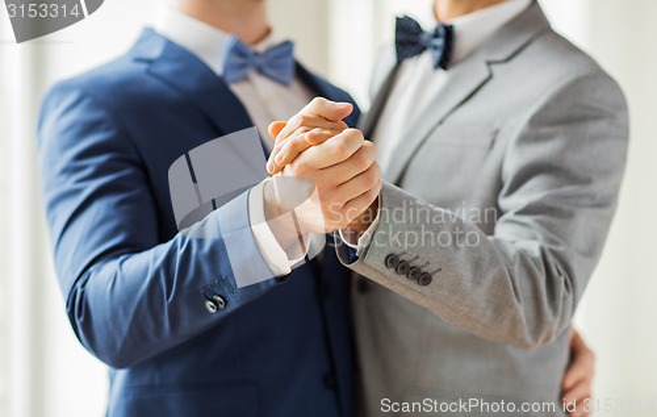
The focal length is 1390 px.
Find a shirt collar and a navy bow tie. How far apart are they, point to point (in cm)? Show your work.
Shirt collar: at (201, 37), depth ≈ 205.5 cm
Navy bow tie: at (259, 62), depth ≈ 207.4 cm
Offset across the image ≈ 9.1 cm
Depth offset = 207.4 − 205.5 = 1.9 cm
Straight-line distance = √(offset across the image² + depth offset²) = √(9.1² + 1.9²) = 9.3 cm
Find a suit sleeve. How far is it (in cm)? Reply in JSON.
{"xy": [524, 230], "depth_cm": 181.6}
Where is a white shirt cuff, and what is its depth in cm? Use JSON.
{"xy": [267, 236], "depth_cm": 163.1}
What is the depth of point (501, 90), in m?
1.941
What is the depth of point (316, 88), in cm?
214.7
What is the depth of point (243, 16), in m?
2.114
